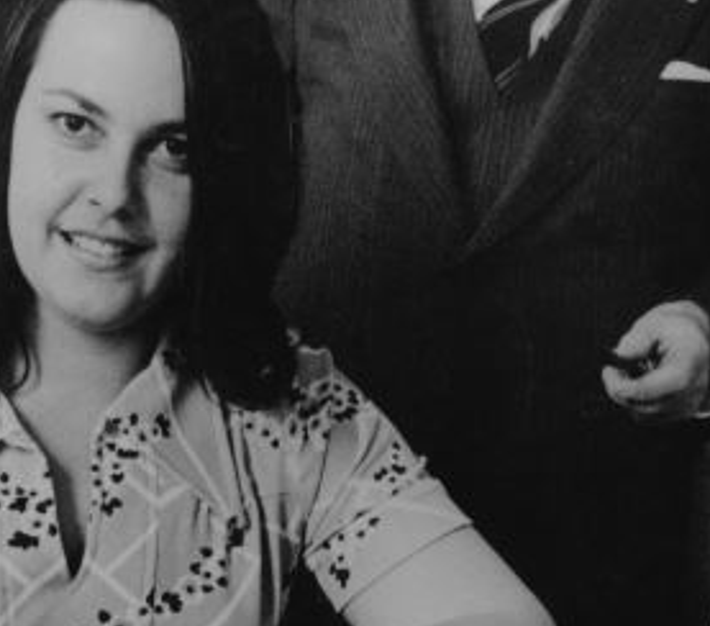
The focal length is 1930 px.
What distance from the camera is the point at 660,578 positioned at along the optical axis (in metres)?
1.73

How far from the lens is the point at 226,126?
160 cm

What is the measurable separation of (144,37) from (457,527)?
18.3 inches

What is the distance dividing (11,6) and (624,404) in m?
0.64

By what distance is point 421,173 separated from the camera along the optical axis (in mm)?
1713

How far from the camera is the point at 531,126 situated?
5.64 feet

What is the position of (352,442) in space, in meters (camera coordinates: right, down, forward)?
(0.00, 0.11, 1.58)

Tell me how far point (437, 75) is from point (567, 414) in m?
0.32

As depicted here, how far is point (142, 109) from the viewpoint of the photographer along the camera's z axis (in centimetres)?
155

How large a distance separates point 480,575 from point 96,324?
37 centimetres

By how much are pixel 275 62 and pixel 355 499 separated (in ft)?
1.25

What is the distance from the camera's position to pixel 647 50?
1716 millimetres

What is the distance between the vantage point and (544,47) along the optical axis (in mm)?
1732

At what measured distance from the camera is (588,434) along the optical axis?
173 cm

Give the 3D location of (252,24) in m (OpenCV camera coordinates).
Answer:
(-0.09, -0.24, 1.61)

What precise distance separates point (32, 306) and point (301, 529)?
0.93 ft

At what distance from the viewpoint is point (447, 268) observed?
1.72 metres

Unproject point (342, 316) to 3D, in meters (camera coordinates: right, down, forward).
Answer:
(-0.01, 0.00, 1.72)
